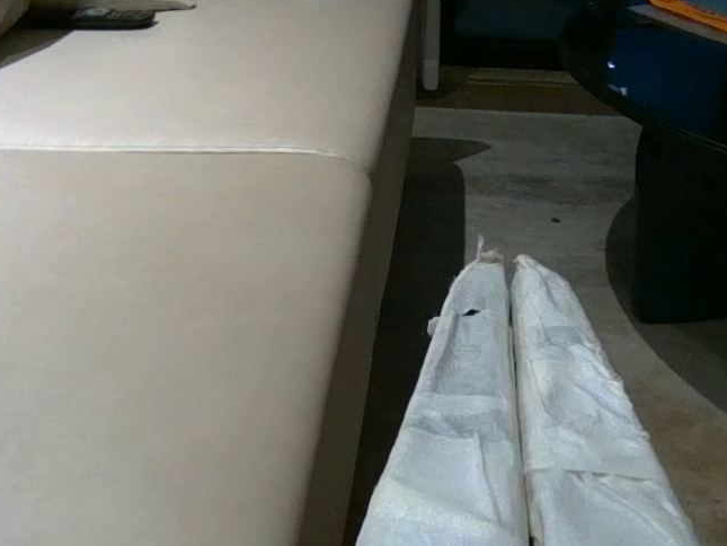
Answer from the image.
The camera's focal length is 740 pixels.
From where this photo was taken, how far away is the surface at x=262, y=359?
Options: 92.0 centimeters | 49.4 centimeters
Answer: 49.4 centimeters
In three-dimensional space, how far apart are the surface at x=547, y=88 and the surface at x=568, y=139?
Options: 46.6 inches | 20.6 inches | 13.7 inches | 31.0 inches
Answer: 13.7 inches
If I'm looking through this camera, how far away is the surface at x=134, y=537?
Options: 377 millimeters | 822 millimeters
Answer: 377 millimeters
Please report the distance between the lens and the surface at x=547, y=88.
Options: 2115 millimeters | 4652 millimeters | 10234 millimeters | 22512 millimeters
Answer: 2115 millimeters
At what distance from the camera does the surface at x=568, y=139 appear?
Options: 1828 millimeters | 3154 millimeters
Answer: 1828 millimeters
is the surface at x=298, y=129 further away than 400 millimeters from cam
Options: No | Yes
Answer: Yes
